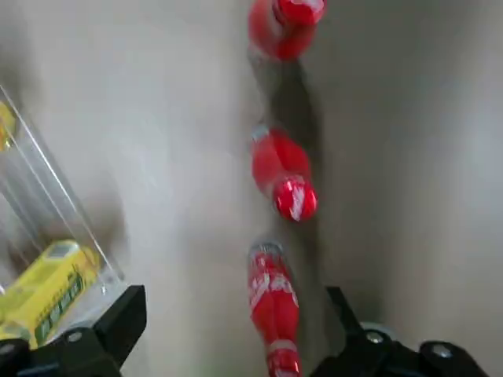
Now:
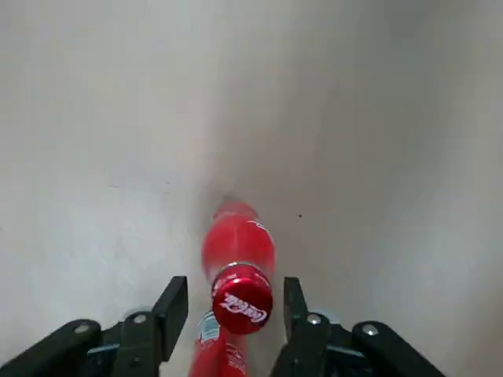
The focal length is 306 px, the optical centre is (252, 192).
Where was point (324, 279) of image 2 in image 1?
[358, 82]
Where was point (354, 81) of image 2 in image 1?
out of view
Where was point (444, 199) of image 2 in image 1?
out of view
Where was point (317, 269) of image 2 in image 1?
[351, 74]
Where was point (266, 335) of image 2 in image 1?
[310, 143]
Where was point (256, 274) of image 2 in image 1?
moved
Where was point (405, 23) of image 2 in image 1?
out of view
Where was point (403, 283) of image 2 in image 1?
[434, 76]
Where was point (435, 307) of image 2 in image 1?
[465, 97]
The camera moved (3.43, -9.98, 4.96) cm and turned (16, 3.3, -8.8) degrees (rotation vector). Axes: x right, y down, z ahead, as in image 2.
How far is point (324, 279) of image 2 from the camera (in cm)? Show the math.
Same point in image 1: (358, 82)
Lens distortion: small
Without the rotation = (358, 82) rotated by (-16, -3.3, 8.8) degrees = (342, 187)
Disparity in y = 187 - 279 = -92 px
Pixels from centre = 187 - 192 = -5 px
Depth = (focal length * move down - pixels from centre * move ahead) / disparity = (306 * (-9.98) - (-5) * 4.96) / (-92) = (-3053.88 - (-24.8)) / (-92) = -3029.08 / (-92) = 32.9 cm
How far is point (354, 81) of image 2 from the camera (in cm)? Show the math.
Same point in image 1: out of view, so can't triangulate
Depth by eye: about 31.1 cm
